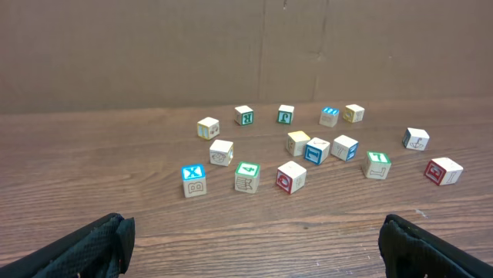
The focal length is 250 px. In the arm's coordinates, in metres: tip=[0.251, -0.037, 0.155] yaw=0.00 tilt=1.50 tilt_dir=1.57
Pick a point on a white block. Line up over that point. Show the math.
White block: pixel (221, 147)
Spot straight below the gripper: below the picture
Gap right in the picture ~ -0.036 m
Gap up in the picture ~ 0.275 m
Picture right, in the arm's axes = (cos(yaw), sin(yaw)) = (cos(0.00), sin(0.00)) = (1.000, 0.000)
Picture up, in the arm's axes = (-sin(yaw), cos(yaw)) = (0.000, 1.000)
Move = gap right * picture right + gap up * picture up = -0.036 * (1.000, 0.000) + 0.275 * (0.000, 1.000) = (-0.036, 0.275) m
Goal = tip + move = (0.251, -0.037) + (-0.036, 0.275) = (0.215, 0.238) m
Distance to move = sqrt((-0.036)**2 + 0.275**2) = 0.277 m
Lined up before the move (within 0.02 m)? 0.277 >= 0.02, so no
